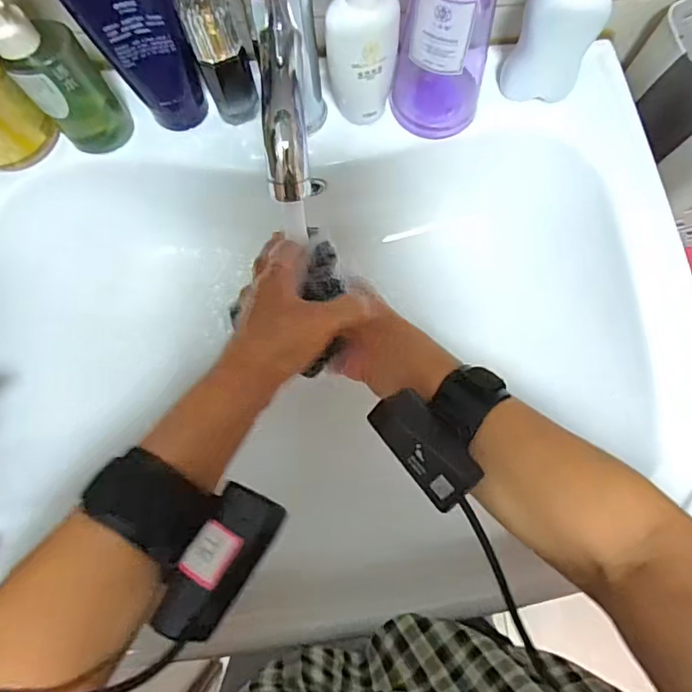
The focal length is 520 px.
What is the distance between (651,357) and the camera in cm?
40.3

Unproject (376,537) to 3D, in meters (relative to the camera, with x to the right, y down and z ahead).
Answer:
(0.025, 0.142, 0.415)

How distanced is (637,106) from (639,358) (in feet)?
0.754

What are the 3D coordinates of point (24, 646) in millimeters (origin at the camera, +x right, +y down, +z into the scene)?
(-131, 121, 245)

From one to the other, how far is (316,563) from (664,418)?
28.4cm

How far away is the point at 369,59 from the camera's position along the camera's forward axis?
1.155 ft

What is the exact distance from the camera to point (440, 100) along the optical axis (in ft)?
1.384

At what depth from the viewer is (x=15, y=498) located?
42.9cm

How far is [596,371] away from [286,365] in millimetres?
283

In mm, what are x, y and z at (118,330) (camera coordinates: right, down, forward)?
(-204, -17, 497)

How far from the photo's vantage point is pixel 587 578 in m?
0.286

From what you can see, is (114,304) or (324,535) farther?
(114,304)

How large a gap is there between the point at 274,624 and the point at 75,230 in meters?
0.353

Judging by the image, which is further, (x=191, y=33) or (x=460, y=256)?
(x=460, y=256)

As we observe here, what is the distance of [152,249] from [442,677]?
0.415 meters

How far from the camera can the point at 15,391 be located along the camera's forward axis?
44.0 cm

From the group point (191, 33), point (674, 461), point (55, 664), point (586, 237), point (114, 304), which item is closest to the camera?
point (55, 664)

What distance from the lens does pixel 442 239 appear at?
525mm

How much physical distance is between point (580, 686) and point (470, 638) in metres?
0.070

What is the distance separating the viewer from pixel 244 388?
0.964ft

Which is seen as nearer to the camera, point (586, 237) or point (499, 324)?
point (586, 237)

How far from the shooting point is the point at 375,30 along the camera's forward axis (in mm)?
333

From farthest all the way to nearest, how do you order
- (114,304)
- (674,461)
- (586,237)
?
(114,304) → (586,237) → (674,461)
